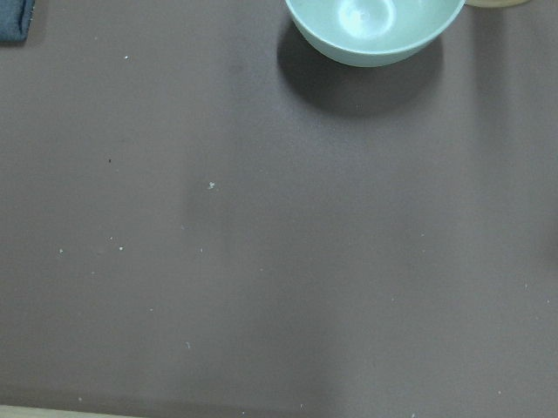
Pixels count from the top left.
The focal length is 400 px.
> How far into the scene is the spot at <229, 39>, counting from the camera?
About 0.346 m from the camera.
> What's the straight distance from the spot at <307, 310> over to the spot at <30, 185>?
Roughly 0.253 m.
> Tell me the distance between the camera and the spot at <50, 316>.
0.322 m or so.
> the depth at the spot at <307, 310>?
I'd estimate 0.308 m.
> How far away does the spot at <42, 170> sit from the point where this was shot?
0.341 m from the camera.
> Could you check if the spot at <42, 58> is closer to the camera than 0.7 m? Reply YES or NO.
YES
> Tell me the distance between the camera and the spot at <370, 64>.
Around 0.294 m.
